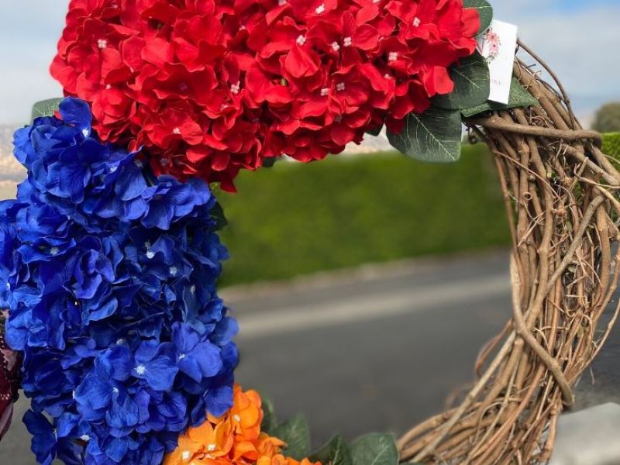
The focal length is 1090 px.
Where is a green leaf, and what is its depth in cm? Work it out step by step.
Position in the image: (430, 136)
Endpoints: (390, 142), (461, 131)
Size in the image = sqrt((461 - 390)^2 + (142 - 131)^2) = 72 px
Physical size: about 6.7 cm
Distance from the camera = focal length * physical size / size in the image = 1090 * 6.7 / 72 = 101.4 cm
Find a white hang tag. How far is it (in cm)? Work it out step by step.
Position in the image: (500, 57)
Endpoints: (499, 21), (500, 102)
Size in the image = sqrt((500 - 499)^2 + (102 - 21)^2) = 81 px
Physical size: about 7.6 cm
Distance from the camera = focal length * physical size / size in the image = 1090 * 7.6 / 81 = 102.3 cm
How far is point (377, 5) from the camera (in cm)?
94.9
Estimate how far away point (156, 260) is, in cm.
95.2
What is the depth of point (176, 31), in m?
0.925
